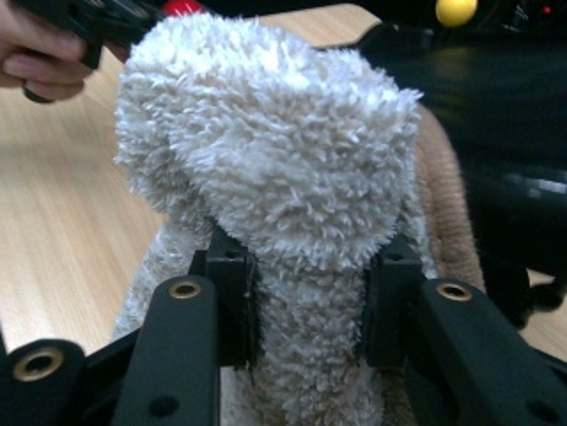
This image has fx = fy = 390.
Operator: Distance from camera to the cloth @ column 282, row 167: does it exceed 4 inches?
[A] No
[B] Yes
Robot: [A] No
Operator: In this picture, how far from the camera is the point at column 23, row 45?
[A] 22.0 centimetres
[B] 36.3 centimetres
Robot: [A] 22.0 centimetres
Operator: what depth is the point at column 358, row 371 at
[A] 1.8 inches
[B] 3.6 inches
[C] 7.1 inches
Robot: [B] 3.6 inches
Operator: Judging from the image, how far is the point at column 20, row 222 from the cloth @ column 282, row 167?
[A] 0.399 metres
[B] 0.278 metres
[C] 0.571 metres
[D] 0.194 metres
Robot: [B] 0.278 metres
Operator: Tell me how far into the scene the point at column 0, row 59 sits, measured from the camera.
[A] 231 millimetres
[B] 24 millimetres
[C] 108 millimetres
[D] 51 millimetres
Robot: [A] 231 millimetres
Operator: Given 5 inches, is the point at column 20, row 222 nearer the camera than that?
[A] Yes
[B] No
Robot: [B] No
